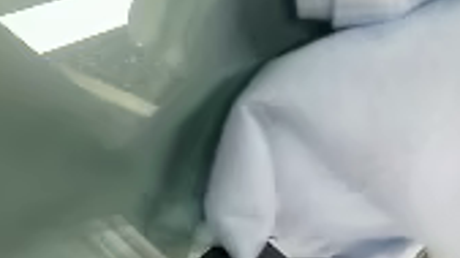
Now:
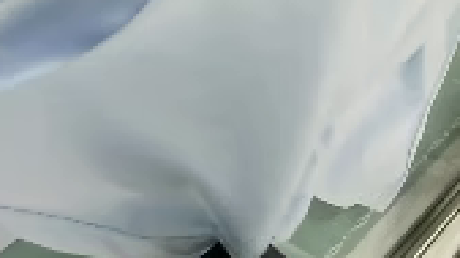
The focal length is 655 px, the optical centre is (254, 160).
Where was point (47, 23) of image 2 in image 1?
out of view
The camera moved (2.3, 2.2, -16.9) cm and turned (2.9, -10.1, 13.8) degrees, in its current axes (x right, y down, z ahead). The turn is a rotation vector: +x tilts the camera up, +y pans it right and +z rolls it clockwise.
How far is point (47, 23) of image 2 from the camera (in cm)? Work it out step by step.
Same point in image 1: out of view, so can't triangulate
Depth by eye ≈ 22.0 cm
